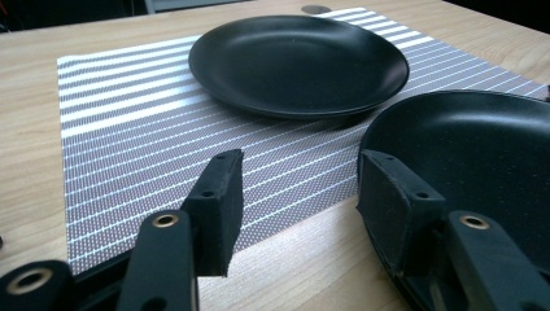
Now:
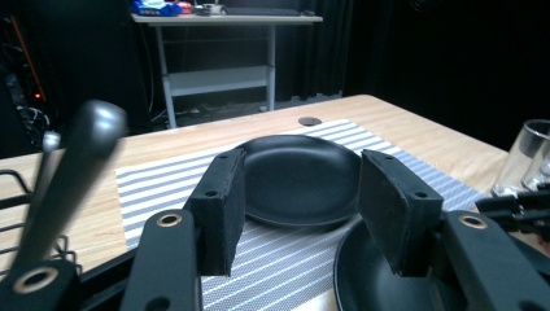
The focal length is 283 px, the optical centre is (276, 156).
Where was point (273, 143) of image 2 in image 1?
[268, 25]
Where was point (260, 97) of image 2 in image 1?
hidden
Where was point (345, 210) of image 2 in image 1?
[367, 100]
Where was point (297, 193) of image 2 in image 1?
[302, 83]
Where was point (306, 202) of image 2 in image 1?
[314, 93]
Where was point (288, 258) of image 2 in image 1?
[292, 158]
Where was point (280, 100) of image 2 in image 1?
hidden
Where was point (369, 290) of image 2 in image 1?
hidden
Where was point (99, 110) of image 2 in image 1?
moved
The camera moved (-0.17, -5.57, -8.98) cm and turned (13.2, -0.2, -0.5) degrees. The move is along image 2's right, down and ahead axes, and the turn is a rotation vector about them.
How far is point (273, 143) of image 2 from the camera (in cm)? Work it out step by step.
In image 1: (268, 25)
Lens distortion: small
With the camera's turn undone = (268, 25) rotated by (-13.2, 0.2, 0.5) degrees = (270, 98)
Shift in y = 98 - 143 = -45 px
Pixels from centre = 98 - 156 = -58 px
Depth = (focal length * move down - pixels from centre * move ahead) / shift = (283 * (-5.57) - (-58) * (-8.98)) / (-45) = (-1576.31 - 520.84) / (-45) = -2097.15 / (-45) = 46.6 cm
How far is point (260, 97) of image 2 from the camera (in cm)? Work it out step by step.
In image 1: hidden, so can't triangulate
Depth by eye ~ 241.9 cm
